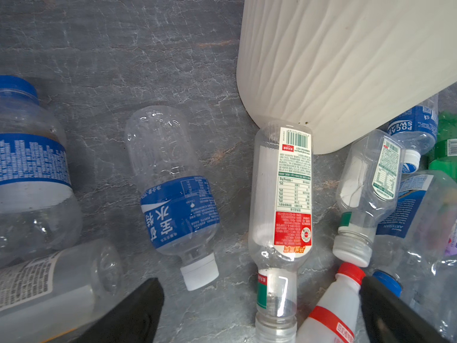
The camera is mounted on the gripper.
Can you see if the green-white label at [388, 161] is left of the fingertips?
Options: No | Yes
No
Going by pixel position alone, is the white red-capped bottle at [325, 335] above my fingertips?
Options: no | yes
no
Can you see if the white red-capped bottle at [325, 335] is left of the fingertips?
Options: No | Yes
No
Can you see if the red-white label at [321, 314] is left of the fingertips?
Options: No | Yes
No
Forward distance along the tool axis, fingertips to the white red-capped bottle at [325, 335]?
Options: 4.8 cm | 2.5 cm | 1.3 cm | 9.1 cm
4.8 cm
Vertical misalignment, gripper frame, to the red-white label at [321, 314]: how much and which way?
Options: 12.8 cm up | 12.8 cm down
12.8 cm down
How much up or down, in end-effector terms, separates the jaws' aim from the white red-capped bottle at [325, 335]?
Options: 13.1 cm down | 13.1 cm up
13.1 cm down
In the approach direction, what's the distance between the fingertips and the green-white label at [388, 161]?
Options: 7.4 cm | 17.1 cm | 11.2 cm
17.1 cm
